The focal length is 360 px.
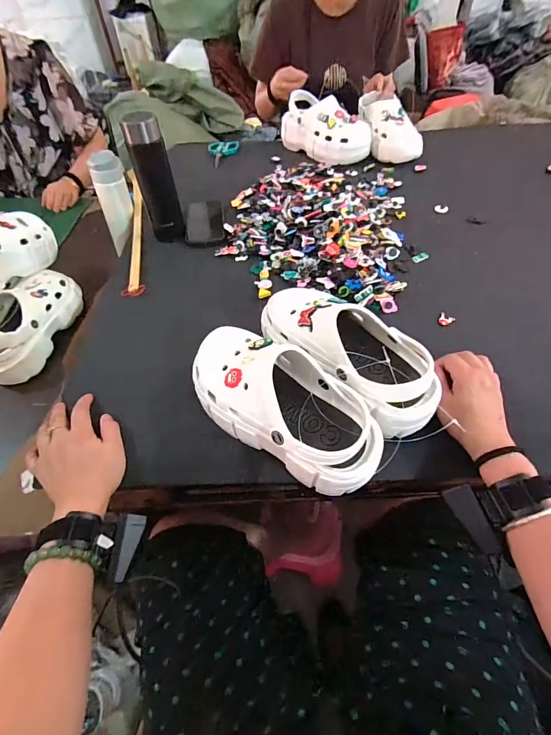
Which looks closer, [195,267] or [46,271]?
[195,267]

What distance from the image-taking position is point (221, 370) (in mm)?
425

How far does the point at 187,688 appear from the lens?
0.407 m

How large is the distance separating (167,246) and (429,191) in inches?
22.25

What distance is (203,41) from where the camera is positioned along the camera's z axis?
214.6cm

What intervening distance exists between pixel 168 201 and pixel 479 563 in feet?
2.543

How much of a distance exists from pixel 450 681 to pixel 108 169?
0.975 metres

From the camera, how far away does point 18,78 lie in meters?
0.996

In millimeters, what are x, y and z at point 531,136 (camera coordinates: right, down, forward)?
(673, -607, 947)

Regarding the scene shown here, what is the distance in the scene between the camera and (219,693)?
1.319ft

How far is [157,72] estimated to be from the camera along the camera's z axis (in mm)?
2017

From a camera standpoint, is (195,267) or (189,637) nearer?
(189,637)

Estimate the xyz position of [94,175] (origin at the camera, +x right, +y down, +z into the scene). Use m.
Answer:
(-0.364, -0.385, 0.726)

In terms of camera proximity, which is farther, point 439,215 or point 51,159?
point 51,159

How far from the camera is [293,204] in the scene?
734 millimetres

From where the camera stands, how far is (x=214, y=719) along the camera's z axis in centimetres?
38.6

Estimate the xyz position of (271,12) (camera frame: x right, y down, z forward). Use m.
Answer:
(-0.010, -0.999, 1.015)

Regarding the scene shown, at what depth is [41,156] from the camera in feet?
3.658

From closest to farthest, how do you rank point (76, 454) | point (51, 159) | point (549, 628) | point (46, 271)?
point (549, 628) → point (76, 454) → point (46, 271) → point (51, 159)

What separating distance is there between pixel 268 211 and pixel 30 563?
678mm

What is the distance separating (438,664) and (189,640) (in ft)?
0.969

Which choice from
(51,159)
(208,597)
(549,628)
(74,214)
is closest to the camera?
(549,628)

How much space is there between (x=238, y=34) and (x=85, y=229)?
1.917 metres
